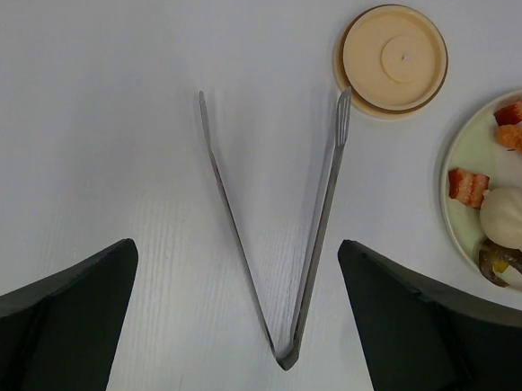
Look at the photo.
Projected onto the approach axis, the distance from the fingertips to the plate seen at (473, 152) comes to nineteen centimetres.
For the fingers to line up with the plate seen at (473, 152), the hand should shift twenty-three centimetres right.
